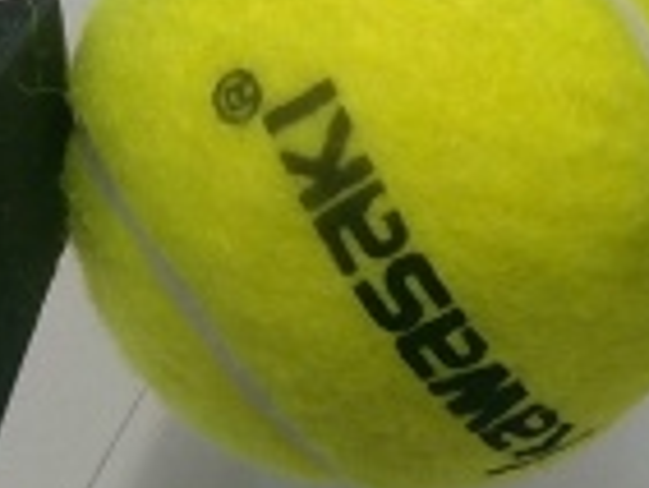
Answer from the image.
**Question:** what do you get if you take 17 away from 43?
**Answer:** 43 minus 17 is 26.

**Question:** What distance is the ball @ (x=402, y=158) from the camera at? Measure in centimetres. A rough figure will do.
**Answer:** 7

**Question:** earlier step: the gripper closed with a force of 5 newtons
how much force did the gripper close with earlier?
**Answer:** it closed with a force of 5 newtons.

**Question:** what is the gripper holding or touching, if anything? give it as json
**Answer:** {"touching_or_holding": "tennis ball"}

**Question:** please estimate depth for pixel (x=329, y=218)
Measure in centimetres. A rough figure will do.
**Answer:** 7

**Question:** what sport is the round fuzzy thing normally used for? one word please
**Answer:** tennis

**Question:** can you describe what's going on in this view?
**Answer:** a fuzzy yellow-green tennis ball fills most of the view, with dark brand lettering printed across it and a pale seam curving along one side. a dark edge shows at the left, and there's a light grey surface behind the ball.

